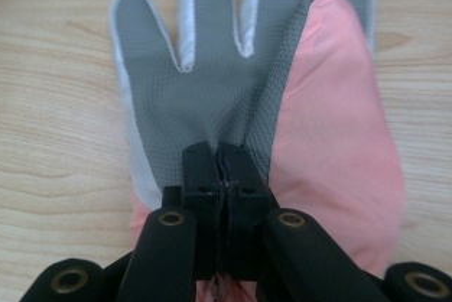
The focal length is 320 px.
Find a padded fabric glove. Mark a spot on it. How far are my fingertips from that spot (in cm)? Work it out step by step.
Where the fingertips would meet: pixel (206, 174), depth ≈ 11.2 cm
Padded fabric glove: pixel (263, 85), depth ≈ 16.0 cm
Forward = object depth - fingertip depth = 16.0 - 11.2 = 4.8 cm
Right of the fingertips ≈ 3.3 cm
Down from the fingertips ≈ -4.2 cm
Straight-line distance = √(forward² + right² + down²) = √(4.8² + 3.3² + (-4.2)²) = 7.2 cm
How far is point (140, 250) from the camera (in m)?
0.062
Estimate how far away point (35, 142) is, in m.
0.169
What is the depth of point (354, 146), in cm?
12.7
